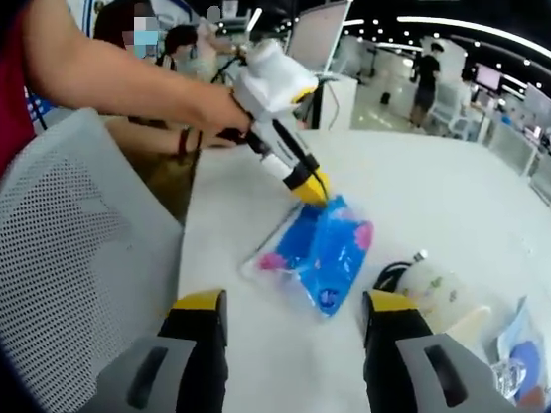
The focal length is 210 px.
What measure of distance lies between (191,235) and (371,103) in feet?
15.287

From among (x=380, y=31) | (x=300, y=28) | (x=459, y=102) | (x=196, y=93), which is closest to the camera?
(x=196, y=93)

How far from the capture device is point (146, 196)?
212 millimetres

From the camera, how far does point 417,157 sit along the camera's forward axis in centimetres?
42.4

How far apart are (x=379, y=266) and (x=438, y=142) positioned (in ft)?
1.993

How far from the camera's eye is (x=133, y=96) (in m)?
0.168

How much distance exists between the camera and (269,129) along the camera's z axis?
0.215m

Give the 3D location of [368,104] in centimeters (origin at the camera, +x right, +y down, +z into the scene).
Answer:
(188.8, -209.9, 366.8)

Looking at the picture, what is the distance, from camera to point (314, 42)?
493 mm

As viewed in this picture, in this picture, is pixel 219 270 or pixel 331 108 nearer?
pixel 219 270

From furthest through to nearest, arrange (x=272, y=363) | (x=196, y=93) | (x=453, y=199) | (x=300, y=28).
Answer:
(x=300, y=28) > (x=453, y=199) > (x=196, y=93) > (x=272, y=363)

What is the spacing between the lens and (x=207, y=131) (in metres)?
0.229

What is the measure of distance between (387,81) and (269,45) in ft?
16.860

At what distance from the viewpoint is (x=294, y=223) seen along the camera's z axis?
25.8 centimetres

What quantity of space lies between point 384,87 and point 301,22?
179.43 inches

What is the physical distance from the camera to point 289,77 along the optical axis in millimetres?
173

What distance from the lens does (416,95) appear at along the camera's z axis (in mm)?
2377

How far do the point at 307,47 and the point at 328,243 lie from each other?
2.095 ft

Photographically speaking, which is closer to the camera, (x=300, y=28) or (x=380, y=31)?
(x=300, y=28)

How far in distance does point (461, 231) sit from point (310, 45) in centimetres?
64.7

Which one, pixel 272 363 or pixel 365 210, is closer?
pixel 272 363

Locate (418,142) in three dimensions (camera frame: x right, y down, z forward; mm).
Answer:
(422, -190, 501)

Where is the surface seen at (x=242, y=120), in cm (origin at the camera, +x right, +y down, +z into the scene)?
(-3.6, -9.0, 20.8)
